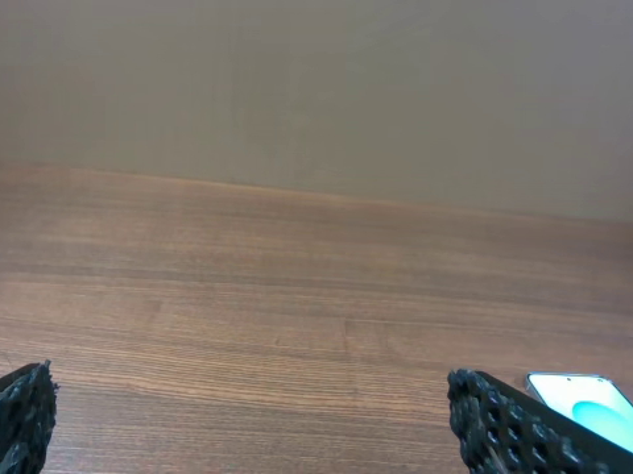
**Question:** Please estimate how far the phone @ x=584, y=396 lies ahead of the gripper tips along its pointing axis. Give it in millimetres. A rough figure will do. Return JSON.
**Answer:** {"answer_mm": 167}

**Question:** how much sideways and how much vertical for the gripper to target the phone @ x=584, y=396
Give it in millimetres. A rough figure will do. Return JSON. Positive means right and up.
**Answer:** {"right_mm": 247, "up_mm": -179}

